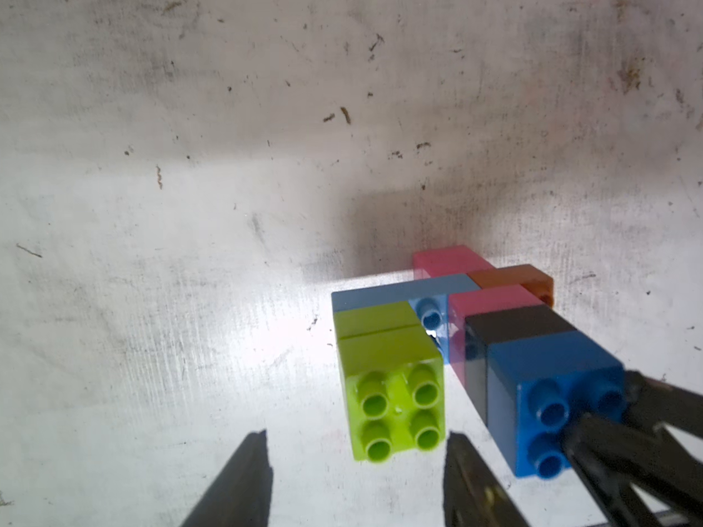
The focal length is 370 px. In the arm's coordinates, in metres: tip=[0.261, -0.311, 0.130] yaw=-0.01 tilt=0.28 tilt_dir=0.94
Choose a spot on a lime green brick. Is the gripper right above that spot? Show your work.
Lime green brick: pixel (394, 372)
Where the gripper would land: (344, 394)
Error right in the picture ≈ 0.016 m
Error up in the picture ≈ 0.006 m
Picture right, in the arm's axes = (cos(yaw), sin(yaw)) = (cos(-0.01), sin(-0.01)) = (1.000, -0.010)
Picture up, in the arm's axes = (-sin(yaw), cos(yaw)) = (0.010, 1.000)
Move = error right × picture right + error up × picture up = 0.016 × (1.000, -0.010) + 0.006 × (0.010, 1.000) = (0.016, 0.006) m
Target = tip + move = (0.261, -0.311) + (0.016, 0.006) = (0.277, -0.305) m
Distance to move = √(0.016² + 0.006²) = 0.017 m
Lined up (within 0.02 m)? 0.017 < 0.02, so yes
